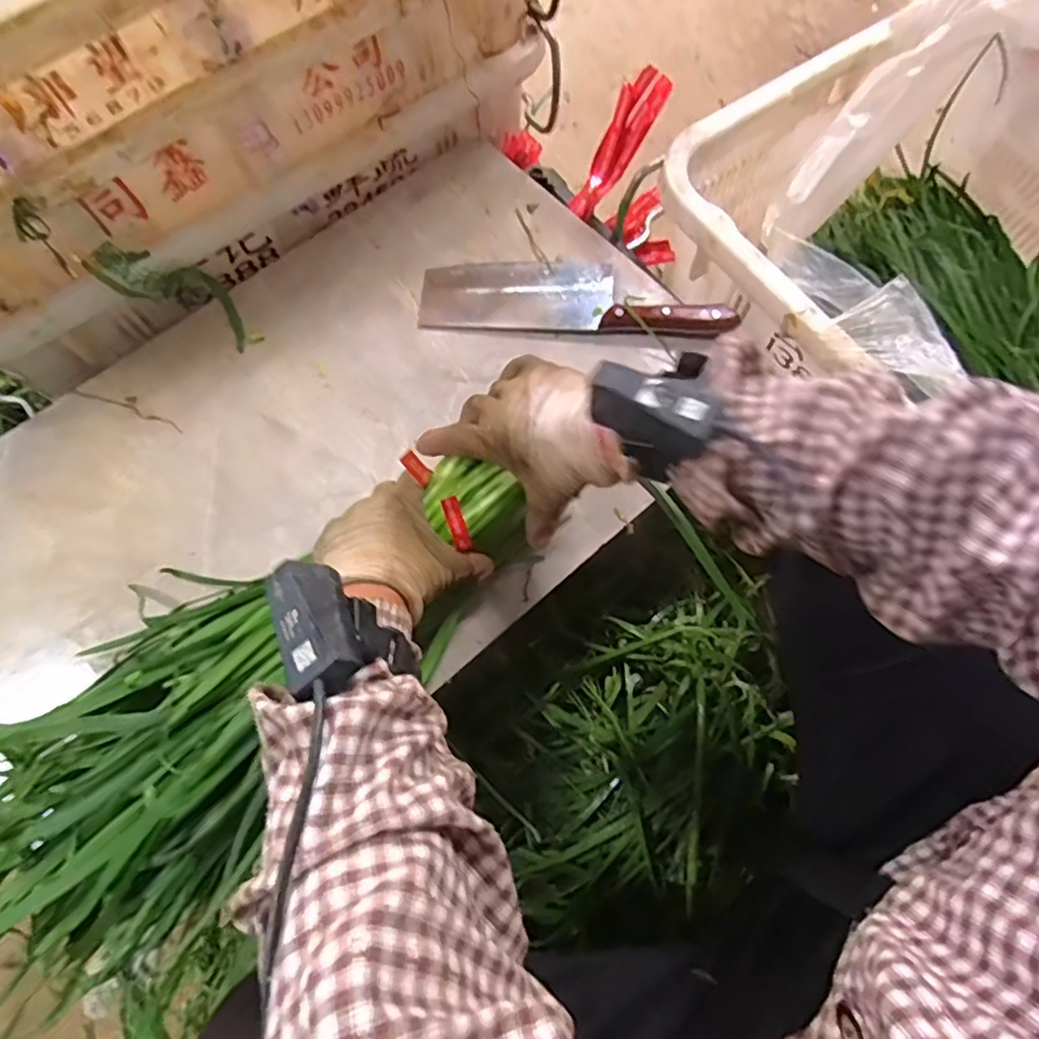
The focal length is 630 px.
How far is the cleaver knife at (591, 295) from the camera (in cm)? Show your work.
Opposite edges: (420, 301), (735, 311)
Actual span across the view ≈ 29.1 cm
Span in the image = √((735 − 420)² + (311 − 301)²) = 315 px
Distance = focal length × actual span / span in the image = 630 × 29.1 / 315 = 58.2 cm
